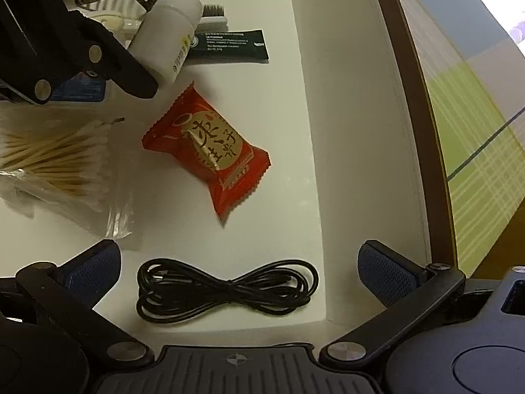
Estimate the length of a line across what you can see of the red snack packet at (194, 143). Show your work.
Real size ≈ 6.7 cm
Endpoints: (163, 115), (250, 194)
Size in pixels = √((250 − 163)² + (194 − 115)²) = 118 px
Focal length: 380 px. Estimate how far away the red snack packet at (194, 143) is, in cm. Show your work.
Depth = focal length × real size ÷ size in pixels = 380 × 6.7 ÷ 118 = 21.6 cm
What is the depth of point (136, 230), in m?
0.20
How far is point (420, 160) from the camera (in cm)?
12.9
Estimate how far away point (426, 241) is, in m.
0.12
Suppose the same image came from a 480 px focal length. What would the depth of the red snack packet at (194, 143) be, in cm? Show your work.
Depth = focal length × real size ÷ size in pixels = 480 × 6.7 ÷ 118 = 27.3 cm
